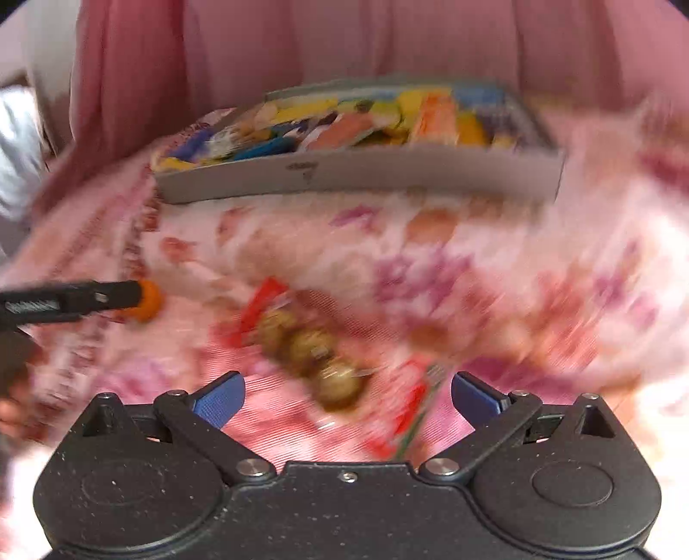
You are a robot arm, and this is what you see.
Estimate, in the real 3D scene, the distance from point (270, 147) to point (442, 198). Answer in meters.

roughly 0.157 meters

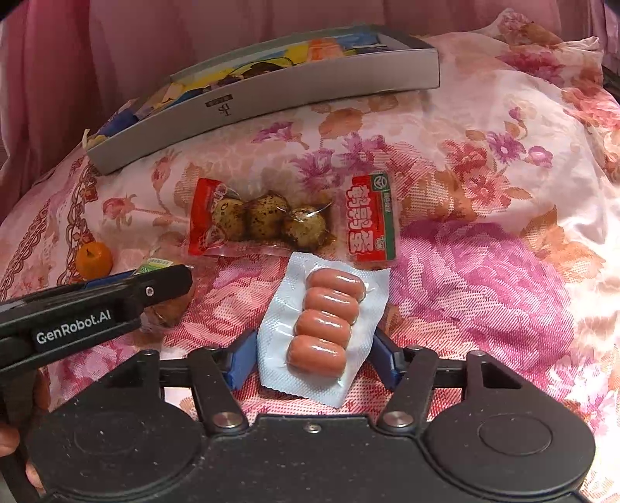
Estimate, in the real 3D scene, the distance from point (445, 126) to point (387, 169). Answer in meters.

roughly 0.071 meters

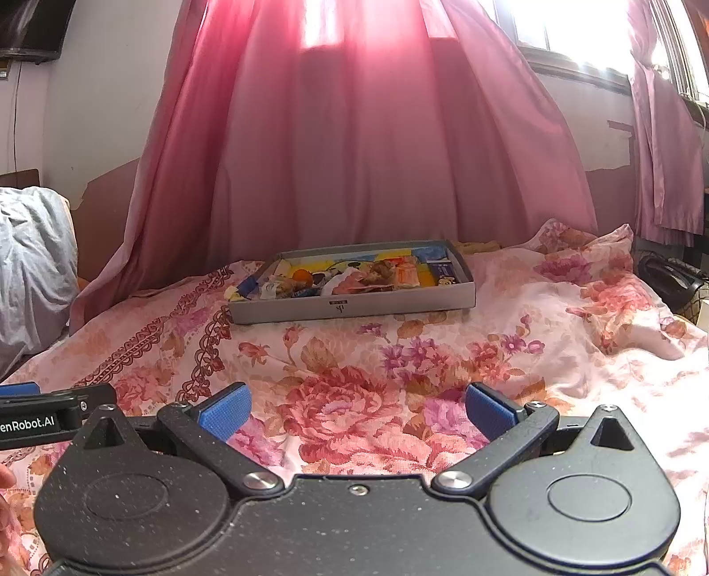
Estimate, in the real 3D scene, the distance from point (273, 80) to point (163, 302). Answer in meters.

roughly 0.552 meters

